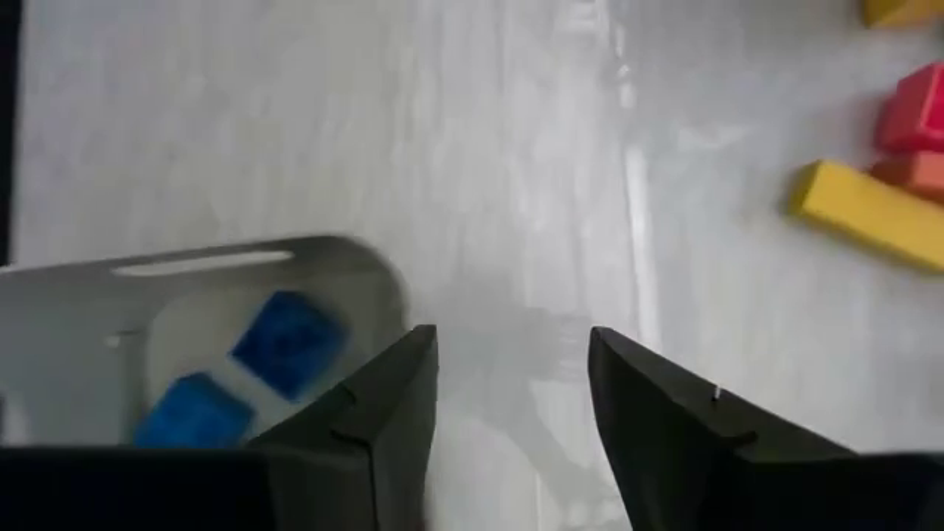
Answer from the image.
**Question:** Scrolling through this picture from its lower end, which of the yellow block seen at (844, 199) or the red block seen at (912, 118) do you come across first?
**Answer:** the yellow block

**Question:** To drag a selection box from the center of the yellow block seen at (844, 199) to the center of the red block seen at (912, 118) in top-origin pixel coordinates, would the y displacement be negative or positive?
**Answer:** negative

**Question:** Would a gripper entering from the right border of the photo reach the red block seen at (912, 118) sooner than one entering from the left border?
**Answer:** yes

